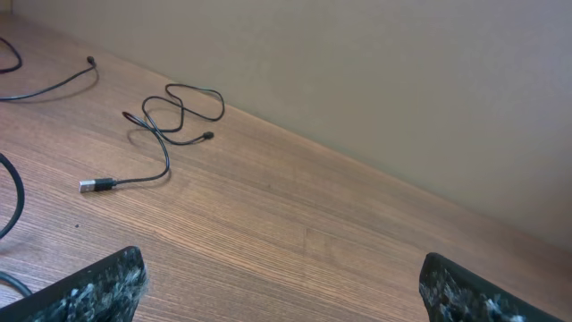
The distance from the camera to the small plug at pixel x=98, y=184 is 12 inches.
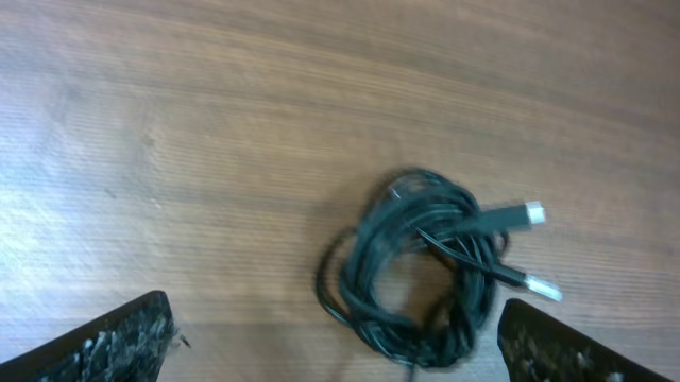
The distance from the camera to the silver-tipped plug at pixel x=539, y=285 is 6 inches.
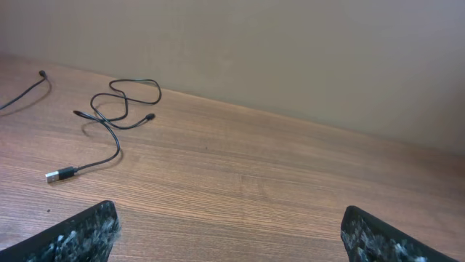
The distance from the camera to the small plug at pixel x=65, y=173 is 12 inches.
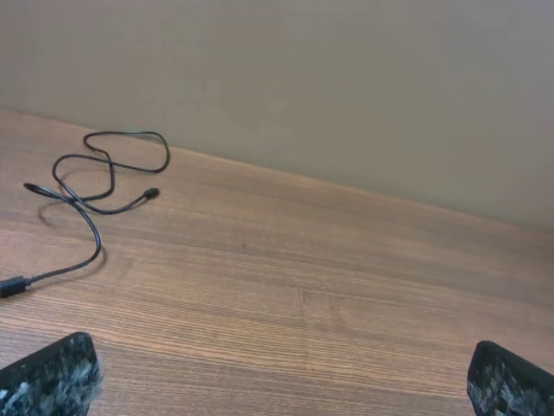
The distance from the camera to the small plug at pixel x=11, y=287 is 12 inches.
